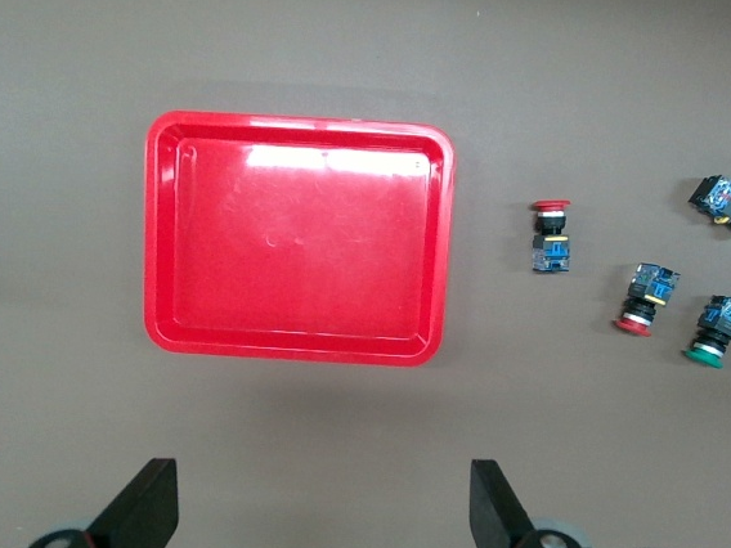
### How far is the red tray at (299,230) from my fingertips? In mm, please. Number only.
425

